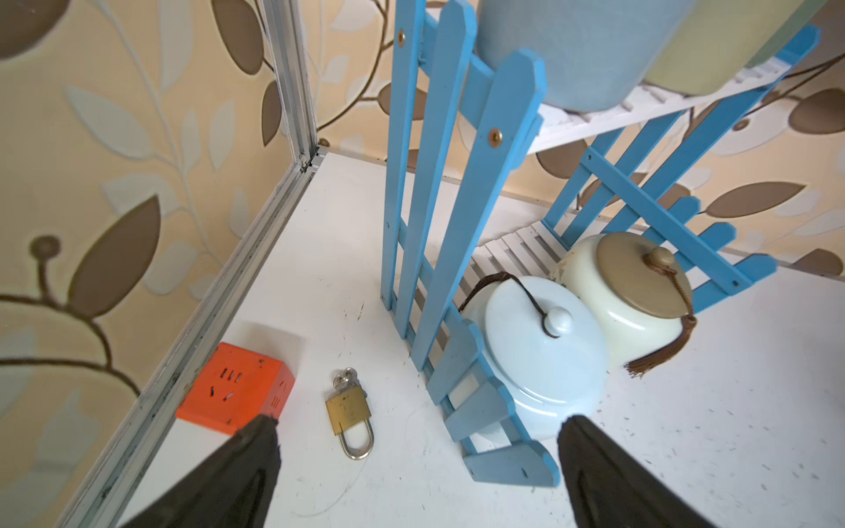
- Could you estimate how far the orange block is from the camera? (in cm) Roughly is fine. Just the number.
= 24
- How far must you still advance to be level with the brass padlock? (in cm) Roughly is fine. Just the number.
= 14
- Estimate the distance between the camera and the brown tasselled lid. (in cm) Roughly is fine. Just the number.
= 28
- Sideways distance, fingertips to the orange block? (in cm) Roughly is fine.
= 15 to the left
